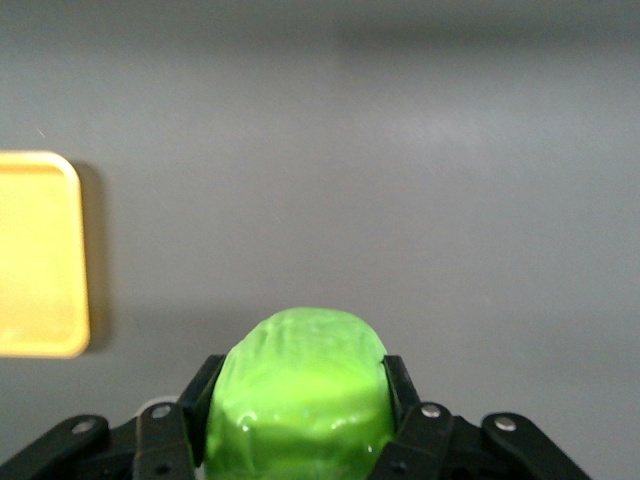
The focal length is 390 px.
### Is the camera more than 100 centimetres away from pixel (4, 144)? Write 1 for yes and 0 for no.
0

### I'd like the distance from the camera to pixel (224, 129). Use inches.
around 19.6 inches

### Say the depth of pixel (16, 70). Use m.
around 0.502 metres

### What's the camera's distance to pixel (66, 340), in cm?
around 53.5 centimetres

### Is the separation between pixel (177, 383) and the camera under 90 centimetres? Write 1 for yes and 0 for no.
1

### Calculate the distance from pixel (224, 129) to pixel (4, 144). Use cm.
around 30.0 centimetres

